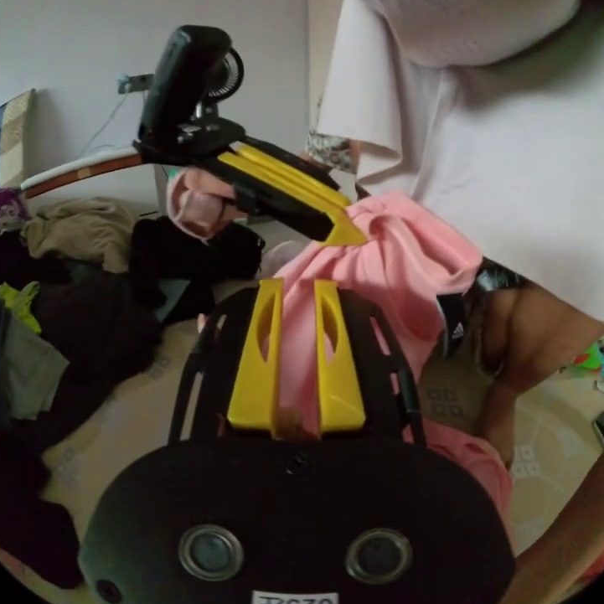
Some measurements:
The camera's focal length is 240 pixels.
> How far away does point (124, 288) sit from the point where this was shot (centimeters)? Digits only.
61.5
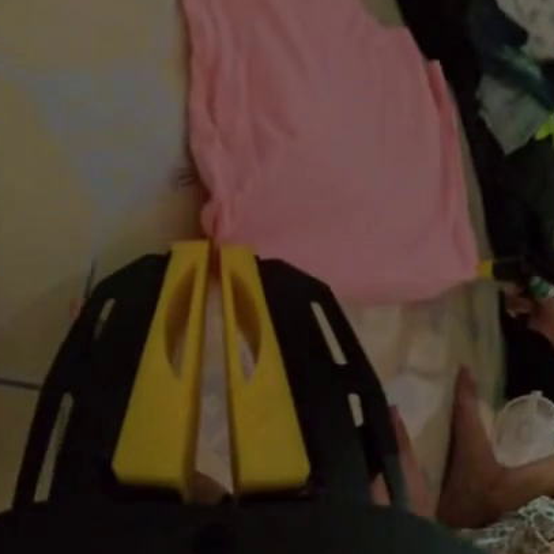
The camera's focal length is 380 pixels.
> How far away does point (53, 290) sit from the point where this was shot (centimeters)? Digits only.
15.0
